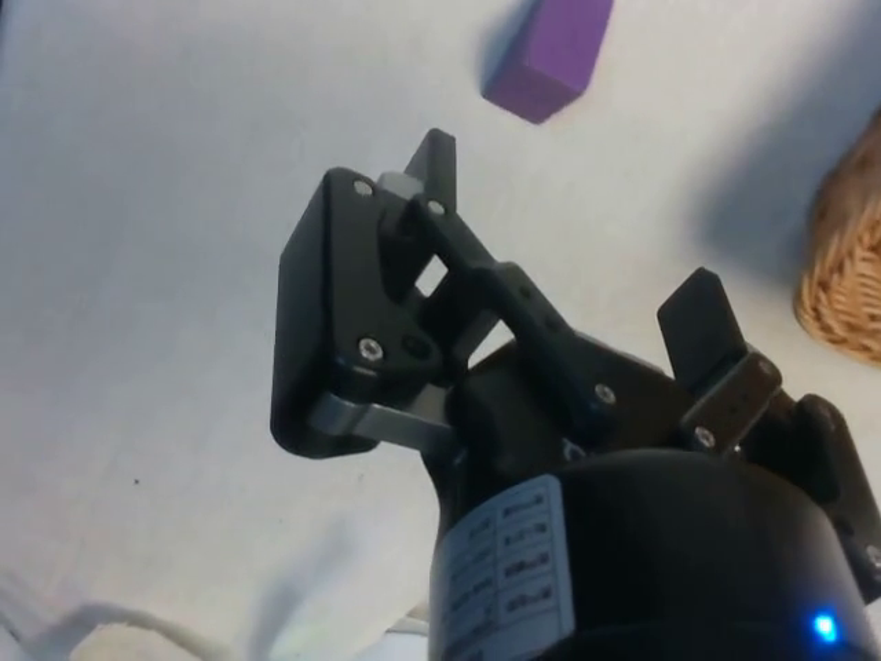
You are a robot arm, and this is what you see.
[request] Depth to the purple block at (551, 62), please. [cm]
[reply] 32.4 cm
